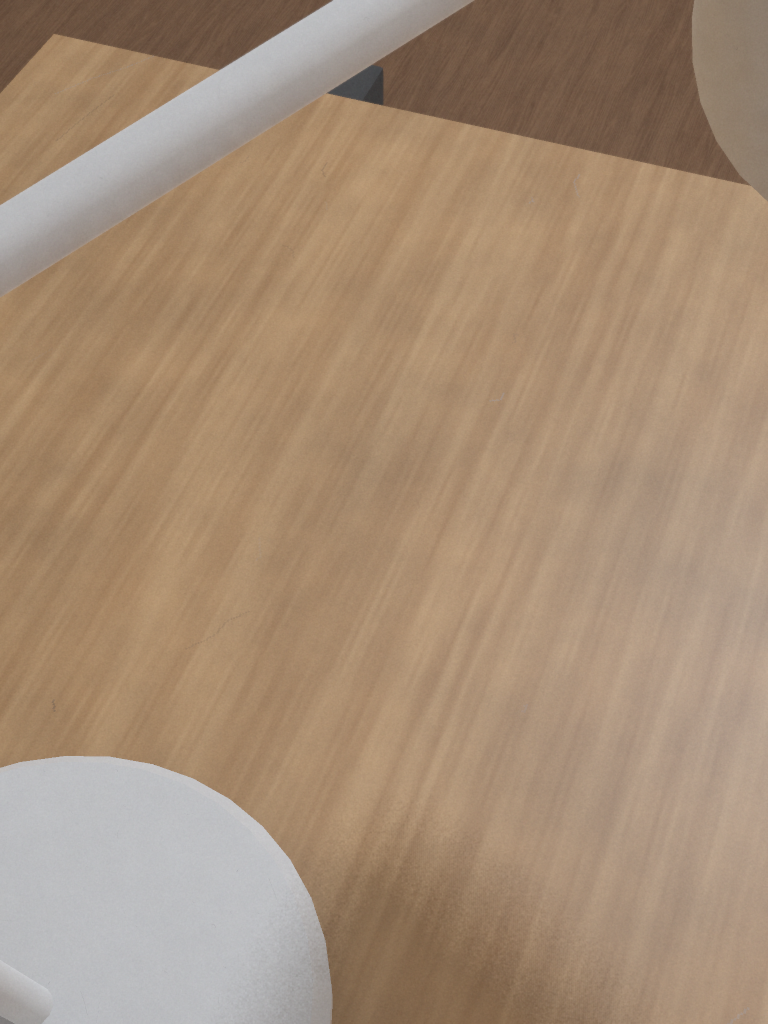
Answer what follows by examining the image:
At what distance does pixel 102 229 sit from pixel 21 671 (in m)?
0.294

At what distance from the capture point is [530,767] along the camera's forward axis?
48.0 cm

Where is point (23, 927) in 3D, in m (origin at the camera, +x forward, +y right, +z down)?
(0.428, -0.103, 0.119)

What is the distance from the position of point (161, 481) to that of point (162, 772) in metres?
0.134

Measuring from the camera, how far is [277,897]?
433 millimetres

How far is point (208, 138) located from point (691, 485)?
1.148ft

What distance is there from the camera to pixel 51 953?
16.66 inches

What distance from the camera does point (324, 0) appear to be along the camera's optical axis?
213.3cm

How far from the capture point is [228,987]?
416 millimetres

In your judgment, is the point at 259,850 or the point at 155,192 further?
the point at 259,850

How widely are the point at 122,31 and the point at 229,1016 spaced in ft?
6.198

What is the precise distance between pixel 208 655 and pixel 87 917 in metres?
0.107

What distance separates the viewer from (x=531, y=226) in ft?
2.131

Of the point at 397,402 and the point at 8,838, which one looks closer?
the point at 8,838

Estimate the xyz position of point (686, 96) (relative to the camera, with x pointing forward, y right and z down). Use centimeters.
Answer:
(198.1, 40.1, -55.0)

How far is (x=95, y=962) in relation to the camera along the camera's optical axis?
42.1 cm

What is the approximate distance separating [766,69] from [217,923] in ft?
0.890

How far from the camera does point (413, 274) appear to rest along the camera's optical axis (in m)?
0.631

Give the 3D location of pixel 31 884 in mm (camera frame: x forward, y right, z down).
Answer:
(437, -103, 109)

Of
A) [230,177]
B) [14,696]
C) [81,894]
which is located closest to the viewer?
[81,894]

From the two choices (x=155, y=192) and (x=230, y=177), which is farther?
(x=230, y=177)

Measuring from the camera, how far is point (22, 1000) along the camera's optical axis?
15.63 inches

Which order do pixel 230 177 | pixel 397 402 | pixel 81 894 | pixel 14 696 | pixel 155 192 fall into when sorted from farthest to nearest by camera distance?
pixel 230 177 > pixel 397 402 > pixel 14 696 > pixel 81 894 > pixel 155 192
